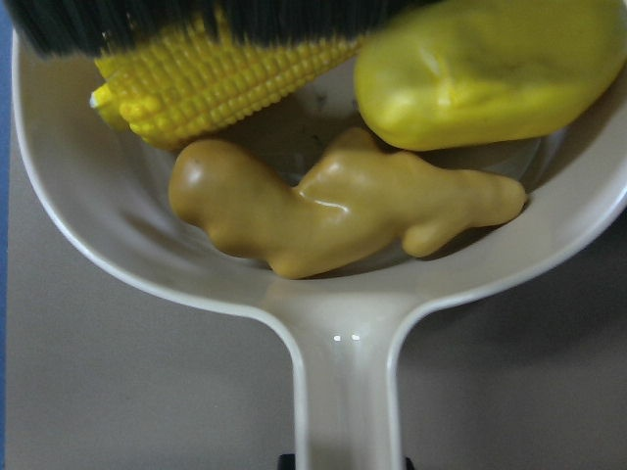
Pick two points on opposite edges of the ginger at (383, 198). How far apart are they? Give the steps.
Physical span: about 13.0 cm
Opposite edges: (177, 215), (522, 187)
Span in the image = sqrt((522 - 177)^2 + (215 - 187)^2) = 346 px
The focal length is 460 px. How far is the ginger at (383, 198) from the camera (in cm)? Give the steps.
Depth = focal length * physical span / span in the image = 460 * 13.0 / 346 = 17.3 cm
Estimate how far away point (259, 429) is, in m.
0.20
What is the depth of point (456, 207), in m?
0.17
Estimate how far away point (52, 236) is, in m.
0.21
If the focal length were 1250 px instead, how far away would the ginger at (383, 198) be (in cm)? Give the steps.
Depth = focal length * physical span / span in the image = 1250 * 13.0 / 346 = 47.0 cm
